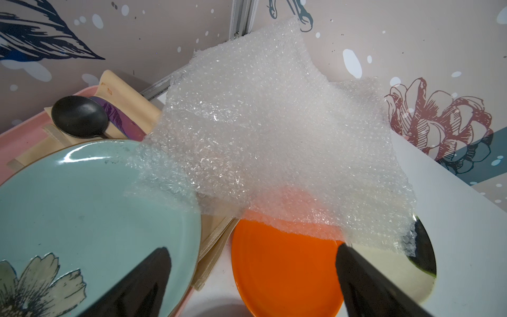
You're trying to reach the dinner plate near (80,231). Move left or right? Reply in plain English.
In this image, the dinner plate near (80,231) sits on the gripper's left.
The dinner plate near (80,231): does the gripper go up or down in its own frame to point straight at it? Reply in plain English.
In the tool frame, pointing straight at the dinner plate near (80,231) requires the gripper to move down.
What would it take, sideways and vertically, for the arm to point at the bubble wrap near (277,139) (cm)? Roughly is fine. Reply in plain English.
Before approaching the bubble wrap, the arm must first move 3 centimetres right and 0 centimetres up.
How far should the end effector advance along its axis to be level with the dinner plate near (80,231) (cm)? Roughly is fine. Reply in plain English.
The dinner plate near (80,231) lies ahead of the gripper tips, along the gripper axis, by 6 centimetres.
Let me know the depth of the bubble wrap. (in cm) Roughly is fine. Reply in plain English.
From the viewpoint of this photo, the bubble wrap is 23 centimetres away.
